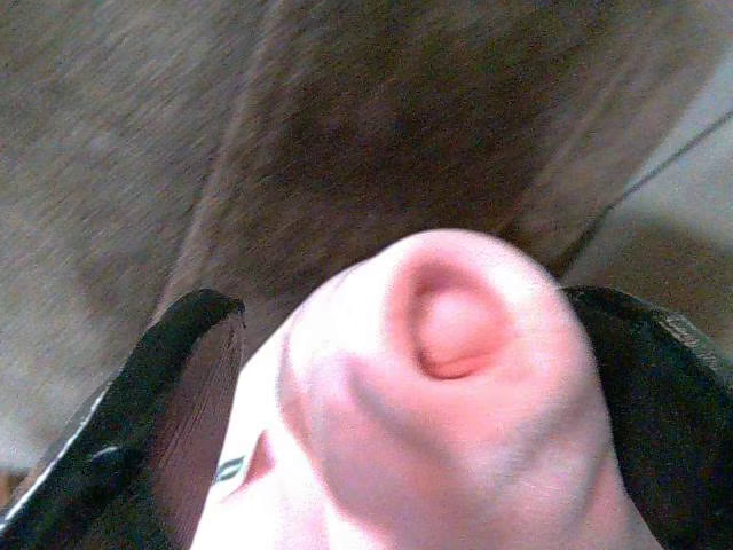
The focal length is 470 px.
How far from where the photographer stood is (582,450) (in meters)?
0.076

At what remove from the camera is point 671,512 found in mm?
71

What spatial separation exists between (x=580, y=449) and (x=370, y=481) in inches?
1.37

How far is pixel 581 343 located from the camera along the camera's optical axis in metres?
0.079

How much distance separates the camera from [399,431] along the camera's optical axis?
7.2 centimetres

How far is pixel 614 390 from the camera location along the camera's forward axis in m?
0.081

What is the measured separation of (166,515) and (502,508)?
0.165 ft

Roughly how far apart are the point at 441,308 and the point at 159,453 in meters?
0.048

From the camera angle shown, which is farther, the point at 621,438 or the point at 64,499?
the point at 621,438

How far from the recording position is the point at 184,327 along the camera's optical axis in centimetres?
7.7

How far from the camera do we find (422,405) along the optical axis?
2.81 inches

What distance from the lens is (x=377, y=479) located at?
0.076 meters

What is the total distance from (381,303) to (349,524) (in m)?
0.041

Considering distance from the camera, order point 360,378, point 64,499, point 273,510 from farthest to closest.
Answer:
point 273,510 > point 360,378 > point 64,499

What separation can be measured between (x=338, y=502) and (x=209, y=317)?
4.1 centimetres

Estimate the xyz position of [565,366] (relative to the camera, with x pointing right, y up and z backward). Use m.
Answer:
(0.032, -0.015, -0.074)

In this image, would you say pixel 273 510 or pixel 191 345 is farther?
pixel 273 510

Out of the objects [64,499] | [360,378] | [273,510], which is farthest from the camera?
[273,510]

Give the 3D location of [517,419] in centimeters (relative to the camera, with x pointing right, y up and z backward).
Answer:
(2.3, -2.3, -7.1)

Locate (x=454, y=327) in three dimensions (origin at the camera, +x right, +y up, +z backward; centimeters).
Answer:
(1.5, -0.9, -7.8)

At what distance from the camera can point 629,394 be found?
78mm

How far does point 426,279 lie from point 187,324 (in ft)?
0.135
